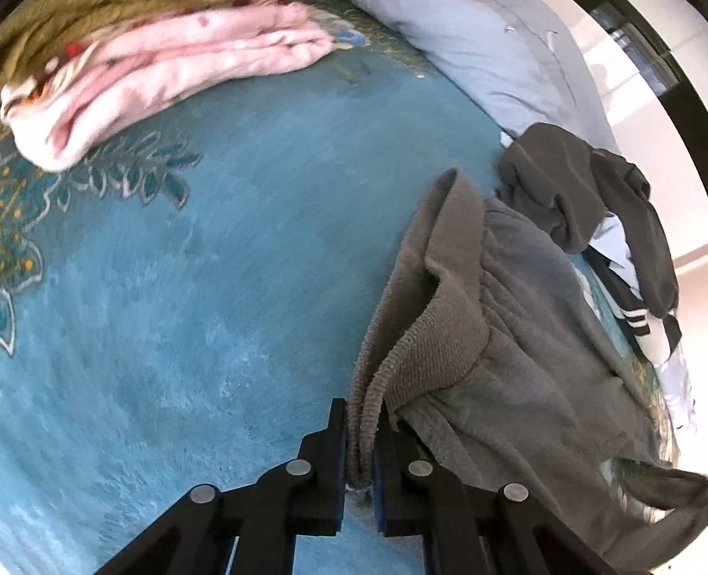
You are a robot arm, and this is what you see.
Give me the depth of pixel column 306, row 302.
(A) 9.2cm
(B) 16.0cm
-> (B) 16.0cm
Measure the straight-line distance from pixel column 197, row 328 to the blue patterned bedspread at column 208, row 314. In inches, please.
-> 0.3in
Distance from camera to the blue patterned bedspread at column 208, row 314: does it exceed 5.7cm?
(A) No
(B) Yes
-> (B) Yes
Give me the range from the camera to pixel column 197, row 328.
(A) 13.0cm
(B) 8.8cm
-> (A) 13.0cm
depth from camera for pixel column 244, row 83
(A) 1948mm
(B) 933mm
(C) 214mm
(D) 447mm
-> (C) 214mm
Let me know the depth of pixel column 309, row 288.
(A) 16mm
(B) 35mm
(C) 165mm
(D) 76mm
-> (C) 165mm
